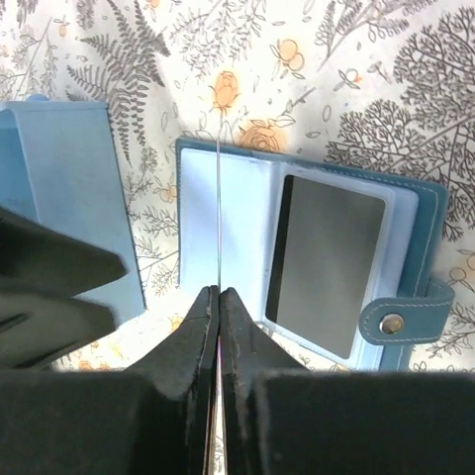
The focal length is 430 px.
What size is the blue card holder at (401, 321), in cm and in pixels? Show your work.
Real size ≈ 15.6 cm
Edge pixels: (179, 236), (449, 286)
Size in pixels = √((449 - 179)² + (286 - 236)²) = 275 px
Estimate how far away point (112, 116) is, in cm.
31.5
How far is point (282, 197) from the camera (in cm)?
22.1
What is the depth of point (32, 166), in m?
0.27
